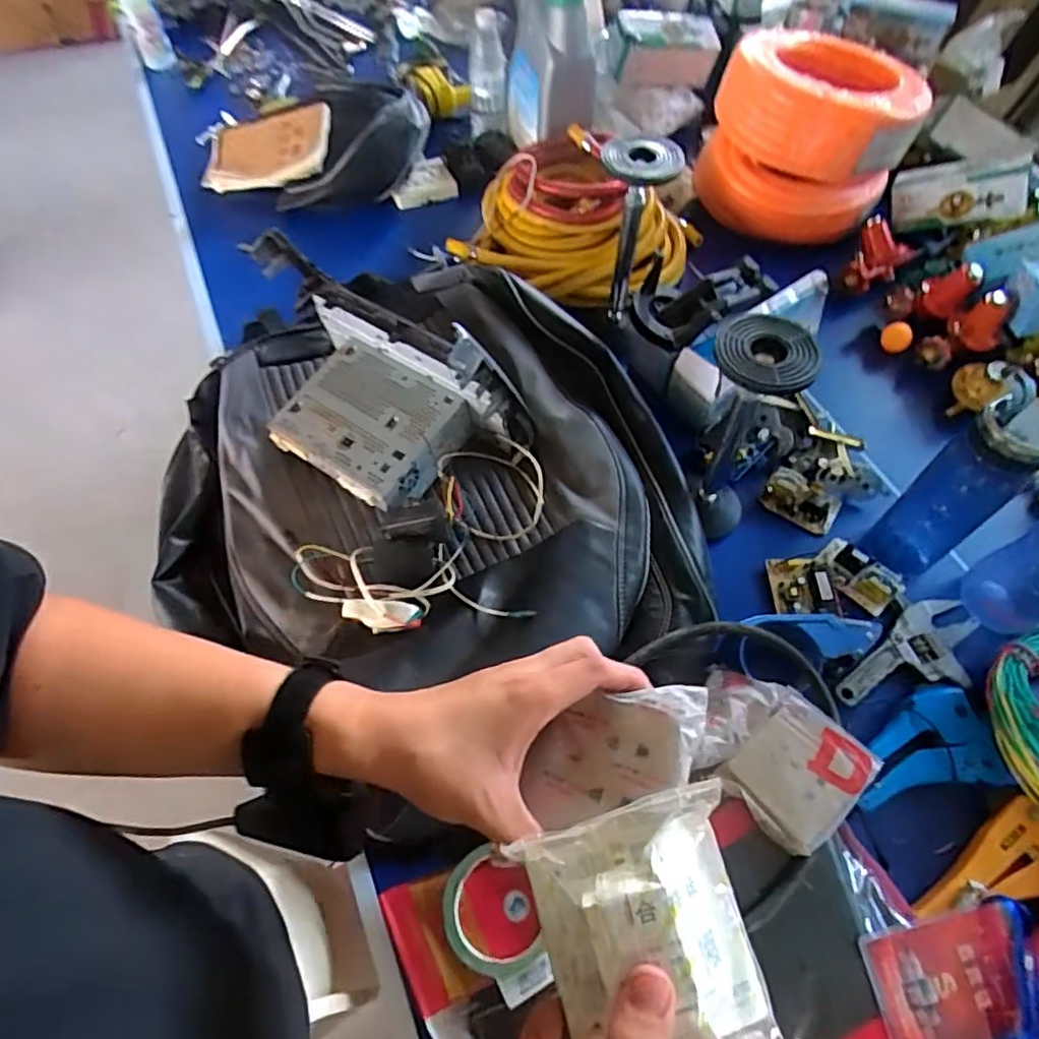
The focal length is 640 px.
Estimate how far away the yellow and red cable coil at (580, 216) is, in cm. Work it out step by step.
Edge pixels: (504, 162), (674, 285)
Physical span ≈ 32.7 cm
Span in pixels = √((674 − 504)² + (285 − 162)²) = 210 px
Distance = focal length × physical span ÷ span in pixels = 640 × 32.7 ÷ 210 = 99.7 cm
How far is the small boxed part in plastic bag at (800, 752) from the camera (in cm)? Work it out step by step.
Edge pixels: (707, 681), (856, 804)
Physical span ≈ 17.4 cm
Span in pixels = √((856 − 707)² + (804 − 681)²) = 193 px
Distance = focal length × physical span ÷ span in pixels = 640 × 17.4 ÷ 193 = 57.7 cm
